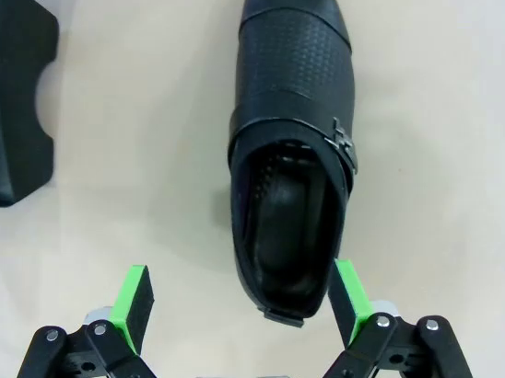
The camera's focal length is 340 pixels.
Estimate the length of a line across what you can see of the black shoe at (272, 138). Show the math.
True size ≈ 7.3 cm
Opposite edges: (230, 138), (350, 138)
Size in pixels = 350 − 230 = 120 px
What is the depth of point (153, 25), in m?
0.275
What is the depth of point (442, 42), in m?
0.240
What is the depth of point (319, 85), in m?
0.198
